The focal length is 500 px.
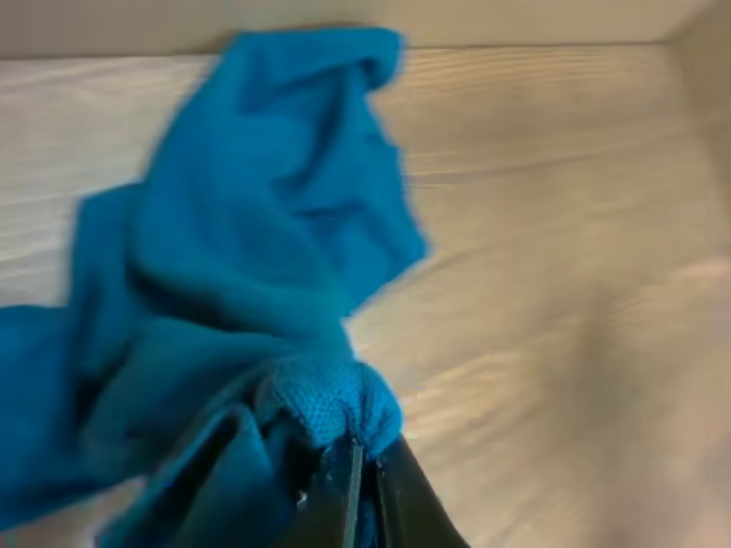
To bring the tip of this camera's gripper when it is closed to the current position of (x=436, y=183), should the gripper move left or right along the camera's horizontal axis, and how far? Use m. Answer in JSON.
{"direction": "right", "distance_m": 0.083}

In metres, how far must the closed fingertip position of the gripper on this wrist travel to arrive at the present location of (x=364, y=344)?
0.401

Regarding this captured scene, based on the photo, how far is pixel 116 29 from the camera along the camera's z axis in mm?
416

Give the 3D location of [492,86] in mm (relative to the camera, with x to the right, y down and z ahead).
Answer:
(171, -252, 661)

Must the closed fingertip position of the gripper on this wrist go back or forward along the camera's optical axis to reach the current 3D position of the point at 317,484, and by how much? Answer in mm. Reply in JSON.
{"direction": "back", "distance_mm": 27}

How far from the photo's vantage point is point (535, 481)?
1.817 feet

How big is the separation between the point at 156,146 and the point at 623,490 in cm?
66.4

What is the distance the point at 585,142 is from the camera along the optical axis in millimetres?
726

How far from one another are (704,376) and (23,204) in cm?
88.2

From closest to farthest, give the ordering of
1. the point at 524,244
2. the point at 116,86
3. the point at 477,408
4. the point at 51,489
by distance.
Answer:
the point at 51,489, the point at 116,86, the point at 477,408, the point at 524,244

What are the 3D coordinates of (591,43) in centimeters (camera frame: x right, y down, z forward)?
(36.4, -37.1, 78.5)

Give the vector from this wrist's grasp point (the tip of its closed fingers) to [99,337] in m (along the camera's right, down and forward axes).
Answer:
(-0.194, 0.012, 0.265)

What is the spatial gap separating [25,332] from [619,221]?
730mm

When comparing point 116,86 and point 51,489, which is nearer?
point 51,489

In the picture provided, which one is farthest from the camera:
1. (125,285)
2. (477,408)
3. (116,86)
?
(477,408)

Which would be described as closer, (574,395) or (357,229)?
(357,229)

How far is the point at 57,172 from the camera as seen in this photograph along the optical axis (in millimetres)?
403

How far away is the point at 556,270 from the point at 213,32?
483 mm

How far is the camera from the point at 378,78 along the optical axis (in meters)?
0.539

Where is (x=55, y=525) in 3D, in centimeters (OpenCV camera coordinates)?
(-21.5, 17.5, 34.2)

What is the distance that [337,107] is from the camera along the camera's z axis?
49.8 cm

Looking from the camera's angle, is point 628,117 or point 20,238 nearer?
point 20,238

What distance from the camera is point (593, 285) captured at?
2.190 ft

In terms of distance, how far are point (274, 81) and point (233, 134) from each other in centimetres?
7.0

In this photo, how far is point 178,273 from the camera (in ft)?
1.229

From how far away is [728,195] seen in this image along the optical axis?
0.843m

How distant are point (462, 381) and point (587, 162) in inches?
15.73
